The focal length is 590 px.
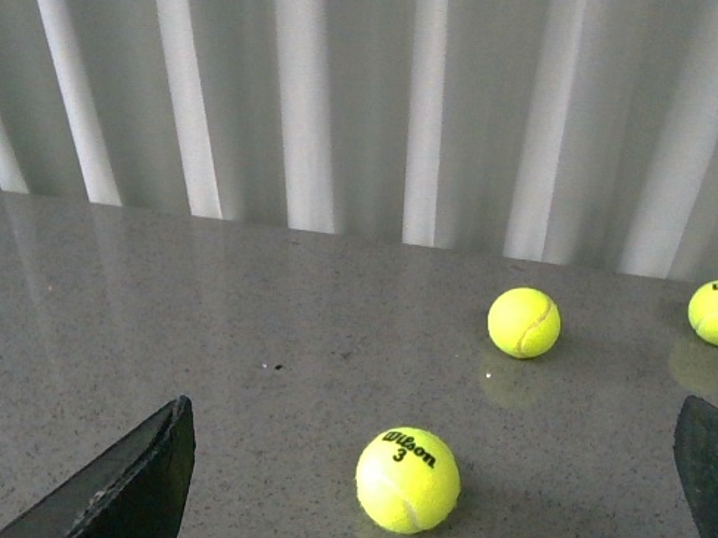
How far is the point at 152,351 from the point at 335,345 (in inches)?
6.66

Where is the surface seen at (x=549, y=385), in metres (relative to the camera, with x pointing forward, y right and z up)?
(0.519, 0.171, -0.104)

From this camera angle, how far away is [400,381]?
1.700 ft

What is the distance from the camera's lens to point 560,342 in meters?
0.579

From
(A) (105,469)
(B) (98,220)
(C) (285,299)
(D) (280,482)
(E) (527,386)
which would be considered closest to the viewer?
(A) (105,469)

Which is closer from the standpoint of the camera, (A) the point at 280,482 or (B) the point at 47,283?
(A) the point at 280,482

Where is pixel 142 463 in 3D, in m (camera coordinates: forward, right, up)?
(0.080, -0.030, -0.027)

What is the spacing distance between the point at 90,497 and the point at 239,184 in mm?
735

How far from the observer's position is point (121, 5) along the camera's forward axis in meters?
0.701

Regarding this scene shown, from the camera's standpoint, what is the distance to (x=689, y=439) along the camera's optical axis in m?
0.093

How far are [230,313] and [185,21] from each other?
0.341m

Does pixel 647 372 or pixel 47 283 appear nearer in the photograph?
pixel 647 372

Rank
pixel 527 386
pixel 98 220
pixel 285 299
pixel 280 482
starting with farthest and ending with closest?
pixel 98 220, pixel 285 299, pixel 527 386, pixel 280 482

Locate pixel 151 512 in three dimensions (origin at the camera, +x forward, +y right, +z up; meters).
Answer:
(0.082, -0.029, -0.035)

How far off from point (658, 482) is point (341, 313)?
0.327m

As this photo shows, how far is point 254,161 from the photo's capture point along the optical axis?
0.763 meters

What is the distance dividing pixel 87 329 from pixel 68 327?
2.0 cm

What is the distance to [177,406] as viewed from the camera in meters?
0.096

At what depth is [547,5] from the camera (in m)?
0.595

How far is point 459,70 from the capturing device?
0.639 meters

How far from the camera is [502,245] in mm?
737

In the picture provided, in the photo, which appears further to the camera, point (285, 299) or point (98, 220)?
point (98, 220)

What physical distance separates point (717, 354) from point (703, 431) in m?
0.573
